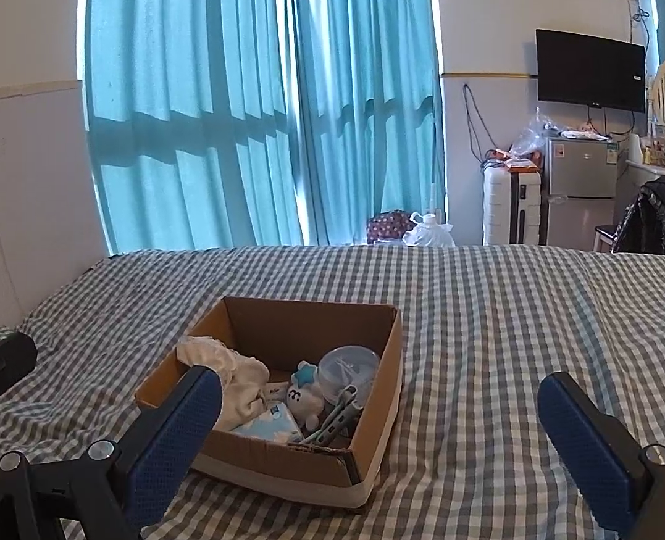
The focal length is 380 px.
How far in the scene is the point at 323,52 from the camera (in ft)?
6.964

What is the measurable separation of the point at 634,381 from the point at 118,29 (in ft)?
4.833

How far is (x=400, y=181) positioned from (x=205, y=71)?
144.2 cm

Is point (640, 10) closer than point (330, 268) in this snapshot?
No

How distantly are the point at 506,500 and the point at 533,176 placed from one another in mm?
1731

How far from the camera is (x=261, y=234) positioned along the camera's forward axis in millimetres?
1923

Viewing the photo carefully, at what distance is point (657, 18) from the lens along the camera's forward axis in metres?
1.259

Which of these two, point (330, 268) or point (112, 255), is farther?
point (112, 255)

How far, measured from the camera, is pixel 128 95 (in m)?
1.014

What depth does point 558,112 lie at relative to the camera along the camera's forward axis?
176.8 cm

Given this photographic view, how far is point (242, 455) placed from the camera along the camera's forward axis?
27.6 centimetres

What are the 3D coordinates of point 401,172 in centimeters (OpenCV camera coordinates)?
(43.7, -62.8, 236.8)

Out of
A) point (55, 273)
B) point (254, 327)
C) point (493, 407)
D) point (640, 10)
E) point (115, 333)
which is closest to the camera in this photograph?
point (493, 407)

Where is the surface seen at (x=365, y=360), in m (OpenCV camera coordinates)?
(0.030, 0.086, 0.355)

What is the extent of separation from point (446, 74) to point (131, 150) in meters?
1.741

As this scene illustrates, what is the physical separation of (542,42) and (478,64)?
0.408 m

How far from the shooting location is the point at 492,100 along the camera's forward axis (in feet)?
6.247

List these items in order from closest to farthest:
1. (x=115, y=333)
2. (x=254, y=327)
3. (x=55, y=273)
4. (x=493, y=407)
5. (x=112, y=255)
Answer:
(x=493, y=407) < (x=254, y=327) < (x=115, y=333) < (x=55, y=273) < (x=112, y=255)

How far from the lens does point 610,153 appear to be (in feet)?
4.912

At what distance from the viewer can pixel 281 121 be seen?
2149 mm

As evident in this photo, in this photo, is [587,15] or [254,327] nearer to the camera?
[254,327]

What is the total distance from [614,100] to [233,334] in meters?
2.326

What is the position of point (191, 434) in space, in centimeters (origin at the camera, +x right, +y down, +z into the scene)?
(-3.9, 4.3, 9.0)
